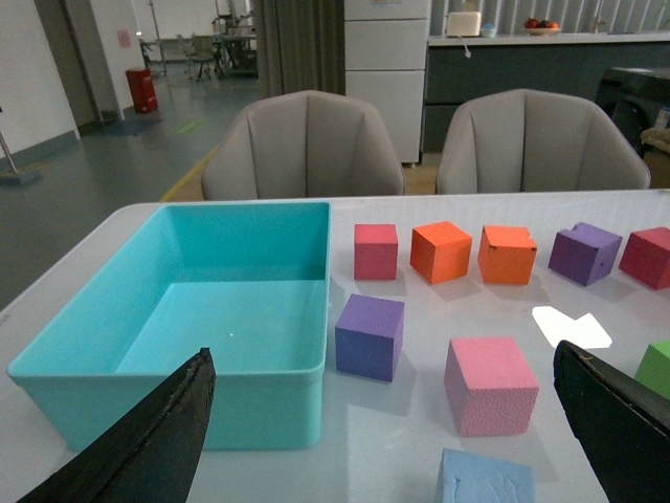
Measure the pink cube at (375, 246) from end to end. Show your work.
Physical size ≈ 7.7 cm
Endpoints: (375, 224), (375, 279)
Size in the image = 279 - 224 = 55 px
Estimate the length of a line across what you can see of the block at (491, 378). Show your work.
Physical size ≈ 8.5 cm
Endpoints: (491, 336), (491, 435)
Size in the image = 435 - 336 = 99 px
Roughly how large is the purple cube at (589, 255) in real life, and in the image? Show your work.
Physical size ≈ 8.0 cm
Endpoints: (554, 243), (612, 264)
Size in the image = √((612 - 554)² + (264 - 243)²) = 62 px
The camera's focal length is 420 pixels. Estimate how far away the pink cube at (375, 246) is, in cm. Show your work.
Depth = focal length × physical size / size in the image = 420 × 7.7 / 55 = 58.8 cm
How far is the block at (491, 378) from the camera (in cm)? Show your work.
Depth = focal length × physical size / size in the image = 420 × 8.5 / 99 = 36.1 cm
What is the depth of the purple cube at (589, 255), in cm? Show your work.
Depth = focal length × physical size / size in the image = 420 × 8.0 / 62 = 54.2 cm
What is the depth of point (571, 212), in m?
0.782
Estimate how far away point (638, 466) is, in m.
0.076
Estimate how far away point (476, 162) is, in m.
1.004
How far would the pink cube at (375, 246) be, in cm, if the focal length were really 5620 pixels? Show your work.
Depth = focal length × physical size / size in the image = 5620 × 7.7 / 55 = 786.8 cm
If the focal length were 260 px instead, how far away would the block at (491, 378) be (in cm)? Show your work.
Depth = focal length × physical size / size in the image = 260 × 8.5 / 99 = 22.3 cm
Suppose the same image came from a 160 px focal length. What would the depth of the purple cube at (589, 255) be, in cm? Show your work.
Depth = focal length × physical size / size in the image = 160 × 8.0 / 62 = 20.6 cm
